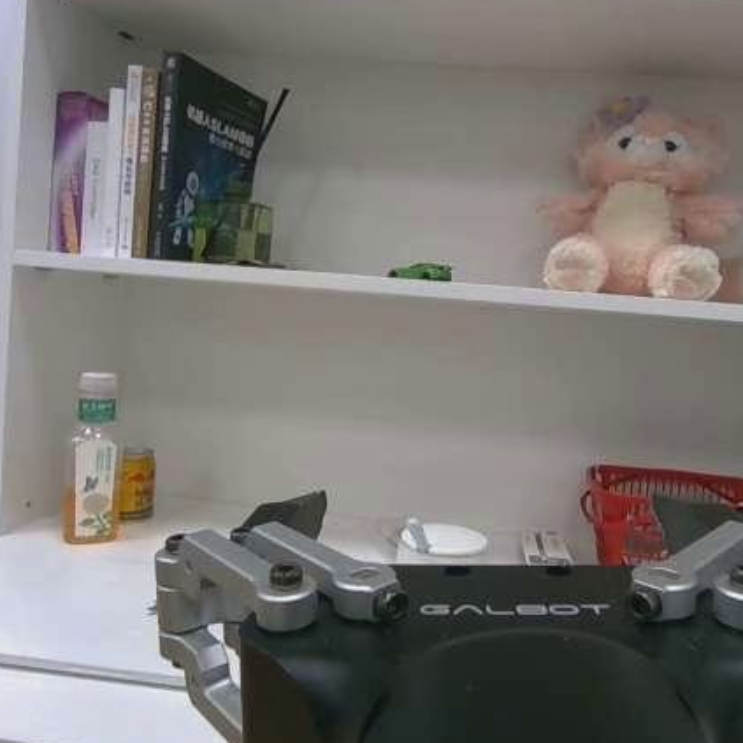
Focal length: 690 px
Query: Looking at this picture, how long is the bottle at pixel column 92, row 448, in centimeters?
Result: 20.2 centimeters
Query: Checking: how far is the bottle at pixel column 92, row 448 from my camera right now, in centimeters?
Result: 81.1 centimeters
